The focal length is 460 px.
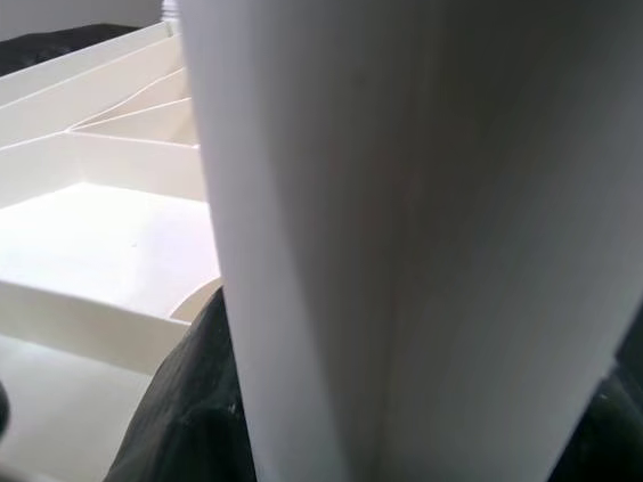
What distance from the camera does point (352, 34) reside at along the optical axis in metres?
0.044

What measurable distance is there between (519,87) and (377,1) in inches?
0.63

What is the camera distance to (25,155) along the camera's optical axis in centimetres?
27.1

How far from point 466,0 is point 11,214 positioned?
10.57 inches

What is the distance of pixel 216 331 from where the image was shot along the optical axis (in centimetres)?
6.9

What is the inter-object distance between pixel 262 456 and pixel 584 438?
0.143 feet

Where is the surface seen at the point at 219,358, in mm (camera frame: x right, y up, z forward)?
(-14, -16, 65)

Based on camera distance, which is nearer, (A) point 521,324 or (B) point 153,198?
(A) point 521,324

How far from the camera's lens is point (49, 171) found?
10.57 inches

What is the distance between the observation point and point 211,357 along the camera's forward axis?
6.5 centimetres

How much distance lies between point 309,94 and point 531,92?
0.072 ft

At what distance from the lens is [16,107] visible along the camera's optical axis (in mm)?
327

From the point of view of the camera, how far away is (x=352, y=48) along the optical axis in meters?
0.045

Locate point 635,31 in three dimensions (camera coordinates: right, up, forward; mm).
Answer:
(30, 20, 43)

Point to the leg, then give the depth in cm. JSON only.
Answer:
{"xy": [420, 217], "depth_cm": 5.0}

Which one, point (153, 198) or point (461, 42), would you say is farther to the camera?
point (153, 198)

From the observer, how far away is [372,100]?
4.6 centimetres

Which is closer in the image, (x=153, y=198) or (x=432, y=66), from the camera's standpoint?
(x=432, y=66)
